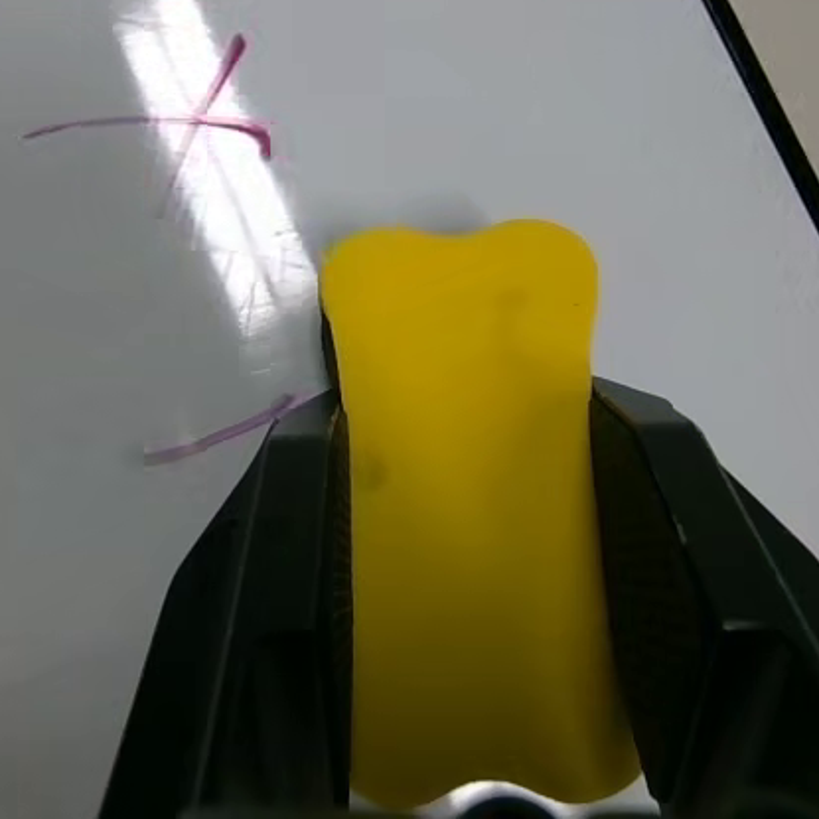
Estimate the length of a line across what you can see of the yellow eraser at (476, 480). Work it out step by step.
Actual span: about 6.0 cm
Edges: (460, 233), (496, 779)
Apparent span = sqrt((496 - 460)^2 + (779 - 233)^2) = 547 px
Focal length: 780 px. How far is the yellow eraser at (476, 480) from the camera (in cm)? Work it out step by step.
Distance = focal length * actual span / apparent span = 780 * 6.0 / 547 = 8.6 cm
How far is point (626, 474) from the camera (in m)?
0.08
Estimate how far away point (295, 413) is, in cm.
8.9
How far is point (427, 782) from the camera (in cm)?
7.8
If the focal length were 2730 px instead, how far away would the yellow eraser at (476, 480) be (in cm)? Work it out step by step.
Distance = focal length * actual span / apparent span = 2730 * 6.0 / 547 = 29.9 cm
